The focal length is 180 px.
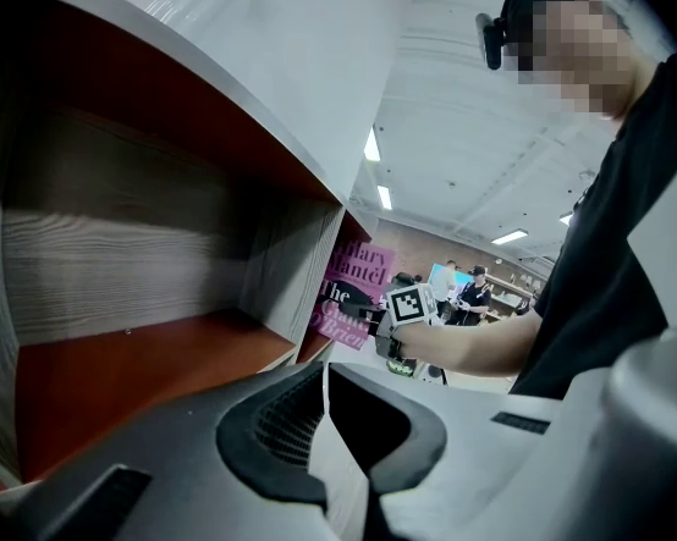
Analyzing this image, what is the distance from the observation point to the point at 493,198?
217.6 cm

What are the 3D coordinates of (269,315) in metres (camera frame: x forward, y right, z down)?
(0.255, -0.101, 0.067)

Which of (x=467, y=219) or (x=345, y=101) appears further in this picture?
(x=467, y=219)

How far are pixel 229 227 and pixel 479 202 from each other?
3751 mm

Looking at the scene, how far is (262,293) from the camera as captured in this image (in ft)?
0.850

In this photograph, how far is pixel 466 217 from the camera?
132.94 inches

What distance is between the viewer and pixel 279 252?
0.815 ft

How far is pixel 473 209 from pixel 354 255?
3731 millimetres

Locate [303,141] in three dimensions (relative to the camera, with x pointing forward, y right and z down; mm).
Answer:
(287, -59, -232)

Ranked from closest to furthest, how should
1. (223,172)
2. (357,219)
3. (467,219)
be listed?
1. (223,172)
2. (357,219)
3. (467,219)

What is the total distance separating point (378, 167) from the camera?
3.010 meters

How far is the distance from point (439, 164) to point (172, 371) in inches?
122.18

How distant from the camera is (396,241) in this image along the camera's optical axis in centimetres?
432.1

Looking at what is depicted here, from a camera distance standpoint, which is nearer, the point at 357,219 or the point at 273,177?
the point at 273,177

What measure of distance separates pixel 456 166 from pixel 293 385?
304.1cm

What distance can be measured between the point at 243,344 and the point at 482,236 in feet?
16.660

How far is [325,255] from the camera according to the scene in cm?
23.0

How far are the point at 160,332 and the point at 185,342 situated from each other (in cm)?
3.3

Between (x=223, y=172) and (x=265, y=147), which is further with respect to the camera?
(x=223, y=172)

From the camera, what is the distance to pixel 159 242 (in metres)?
0.144

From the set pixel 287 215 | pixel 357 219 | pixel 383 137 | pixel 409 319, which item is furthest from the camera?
pixel 383 137

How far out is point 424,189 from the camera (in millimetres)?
3170

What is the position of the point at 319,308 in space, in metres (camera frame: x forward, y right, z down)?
(0.452, -0.047, 0.095)
